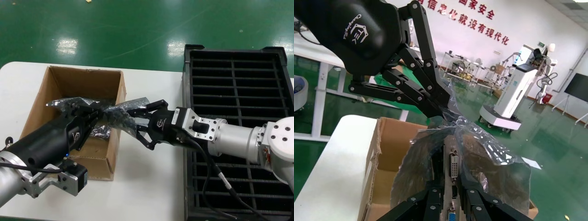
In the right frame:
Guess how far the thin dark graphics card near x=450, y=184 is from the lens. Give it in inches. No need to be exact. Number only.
6
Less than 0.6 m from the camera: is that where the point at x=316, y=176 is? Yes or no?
yes
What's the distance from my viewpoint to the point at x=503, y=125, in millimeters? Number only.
3132
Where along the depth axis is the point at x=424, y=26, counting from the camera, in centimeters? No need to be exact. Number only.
17
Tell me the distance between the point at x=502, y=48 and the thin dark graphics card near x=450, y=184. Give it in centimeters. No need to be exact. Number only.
643
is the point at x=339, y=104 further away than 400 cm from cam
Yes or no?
no
